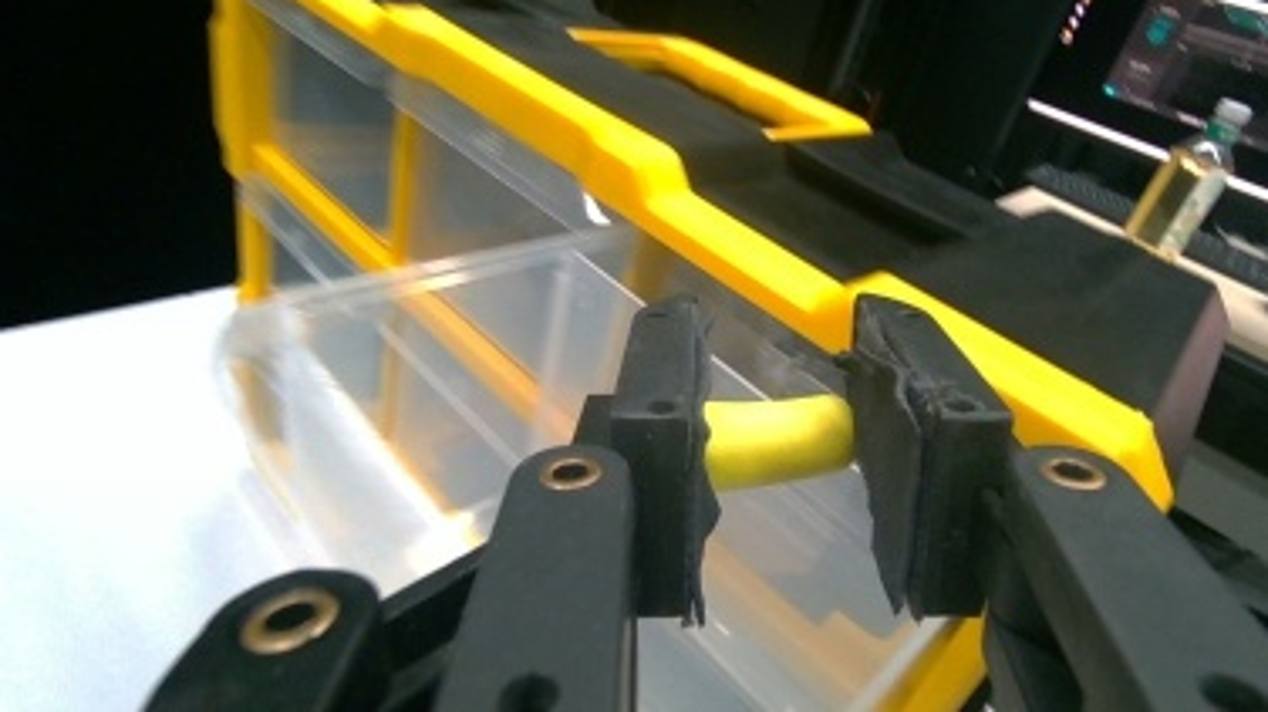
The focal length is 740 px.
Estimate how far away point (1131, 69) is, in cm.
133.3
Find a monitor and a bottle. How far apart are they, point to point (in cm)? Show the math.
Monitor: pixel (1256, 62), depth: about 122.1 cm
Bottle: pixel (1182, 183), depth: about 111.1 cm
Offset across the image: about 29.7 cm
Depth offset = 122.1 - 111.1 = 11.0 cm
Straight-line distance = sqrt(offset across the image^2 + depth offset^2) = sqrt(29.7^2 + 11.0^2) = 31.7 cm
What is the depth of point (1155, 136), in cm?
133.2
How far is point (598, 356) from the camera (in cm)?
18.5
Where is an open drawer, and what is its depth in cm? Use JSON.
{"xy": [507, 342], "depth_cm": 18.3}
